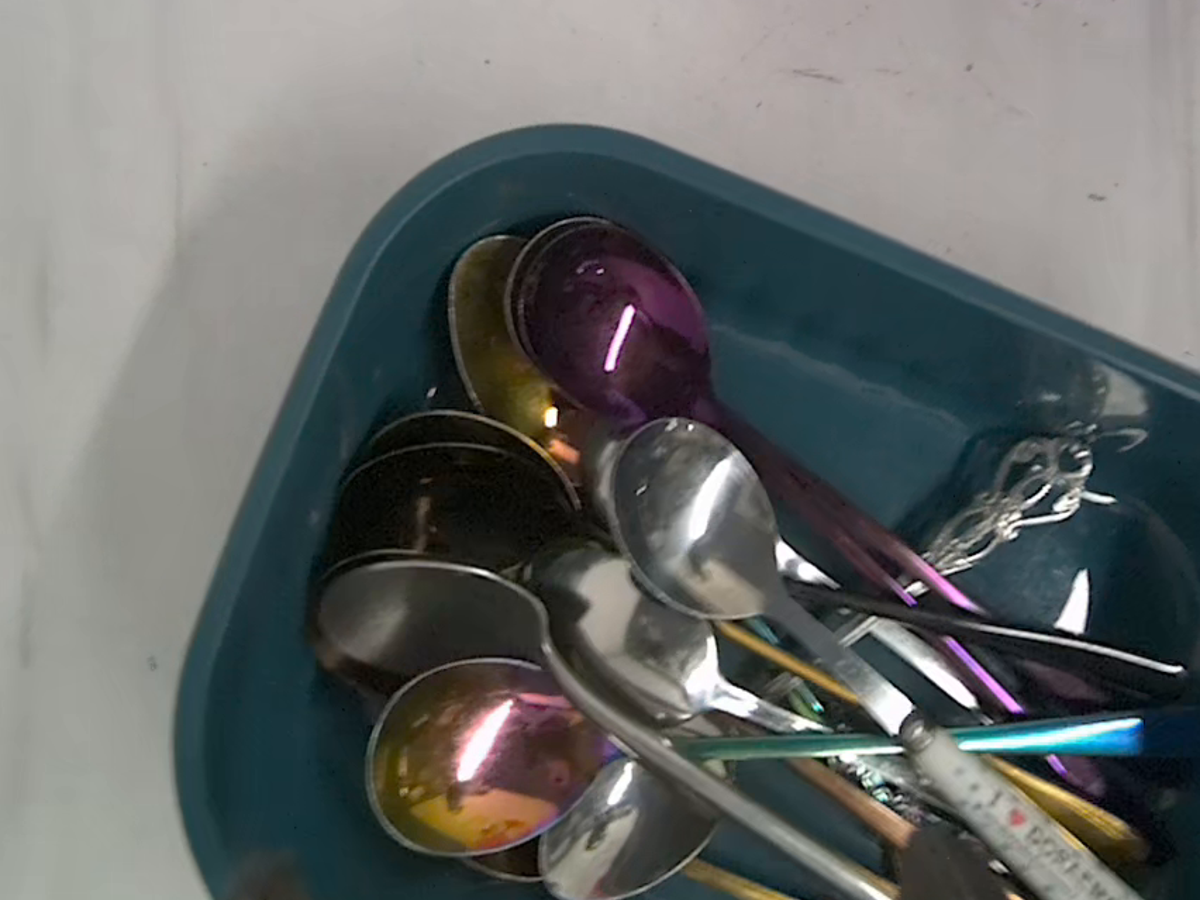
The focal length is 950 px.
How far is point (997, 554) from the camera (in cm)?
24.8
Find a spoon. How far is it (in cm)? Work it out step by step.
Pixel: (479, 761)
Opposite edges: (406, 685), (540, 832)
Size in pixels = √((540 - 406)² + (832 - 685)²) = 199 px
Real size ≈ 4.2 cm
Distance = focal length · real size / size in pixels = 950 · 4.2 / 199 = 20.1 cm
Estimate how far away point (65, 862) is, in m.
0.227
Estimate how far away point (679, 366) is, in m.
0.217
